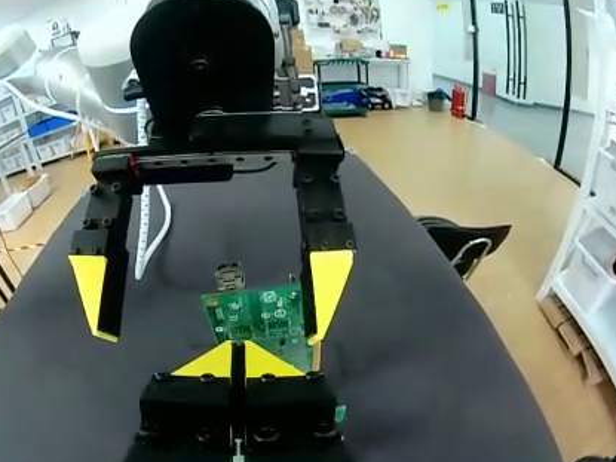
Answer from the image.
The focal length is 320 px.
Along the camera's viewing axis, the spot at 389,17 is 358.5 centimeters out.
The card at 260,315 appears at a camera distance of 17.9 centimeters.
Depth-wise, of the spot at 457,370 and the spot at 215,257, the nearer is the spot at 457,370.
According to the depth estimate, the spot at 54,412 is 20.6 centimeters from the camera.
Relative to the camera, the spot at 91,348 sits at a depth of 28.6 centimeters.
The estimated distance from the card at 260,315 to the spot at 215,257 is 26.6 centimeters.
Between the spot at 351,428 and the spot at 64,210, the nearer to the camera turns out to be the spot at 351,428.
